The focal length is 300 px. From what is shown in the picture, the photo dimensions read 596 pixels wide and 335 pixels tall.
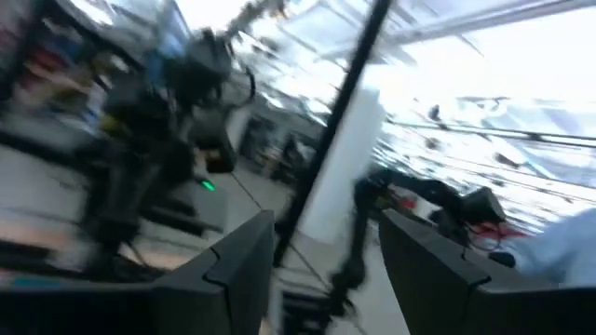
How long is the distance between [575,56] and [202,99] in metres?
3.943

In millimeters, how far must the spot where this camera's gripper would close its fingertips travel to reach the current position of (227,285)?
57

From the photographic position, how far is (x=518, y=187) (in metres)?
3.946

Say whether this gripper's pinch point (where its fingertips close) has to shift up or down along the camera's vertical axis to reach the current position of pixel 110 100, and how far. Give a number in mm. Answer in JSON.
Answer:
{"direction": "up", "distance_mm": 94}

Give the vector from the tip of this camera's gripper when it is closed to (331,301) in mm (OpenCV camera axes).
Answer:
(78, 360, 757)

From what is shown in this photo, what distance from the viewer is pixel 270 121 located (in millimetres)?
4412

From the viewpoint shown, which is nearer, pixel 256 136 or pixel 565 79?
pixel 565 79

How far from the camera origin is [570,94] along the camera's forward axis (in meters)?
3.175

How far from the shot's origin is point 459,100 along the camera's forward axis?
12.656ft

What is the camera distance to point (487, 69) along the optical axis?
11.436 feet

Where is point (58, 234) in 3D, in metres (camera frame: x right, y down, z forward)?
(-0.536, 0.140, 0.659)

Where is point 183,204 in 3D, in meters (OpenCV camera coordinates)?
(-0.392, 0.113, 1.011)

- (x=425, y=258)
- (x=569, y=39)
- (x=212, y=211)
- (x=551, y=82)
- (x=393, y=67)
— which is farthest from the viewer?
(x=393, y=67)

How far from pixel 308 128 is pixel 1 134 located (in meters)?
3.754

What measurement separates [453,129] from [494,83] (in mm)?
732

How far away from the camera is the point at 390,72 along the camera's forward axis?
4.027 metres

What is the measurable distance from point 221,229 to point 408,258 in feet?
3.170

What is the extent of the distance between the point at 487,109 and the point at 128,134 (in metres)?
4.325

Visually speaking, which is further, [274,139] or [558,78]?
[274,139]

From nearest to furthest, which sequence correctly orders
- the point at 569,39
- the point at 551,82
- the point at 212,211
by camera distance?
the point at 212,211 < the point at 569,39 < the point at 551,82

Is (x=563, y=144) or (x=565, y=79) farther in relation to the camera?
(x=563, y=144)

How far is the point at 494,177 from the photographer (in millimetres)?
4020

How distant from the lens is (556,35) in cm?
290.8

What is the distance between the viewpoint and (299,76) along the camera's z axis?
4344mm

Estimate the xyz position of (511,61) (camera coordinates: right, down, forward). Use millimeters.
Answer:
(2322, -1196, 3281)

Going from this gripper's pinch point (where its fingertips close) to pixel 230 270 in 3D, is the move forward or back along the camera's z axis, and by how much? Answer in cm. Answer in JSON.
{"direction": "back", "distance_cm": 4.6}

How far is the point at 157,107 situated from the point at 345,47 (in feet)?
13.323
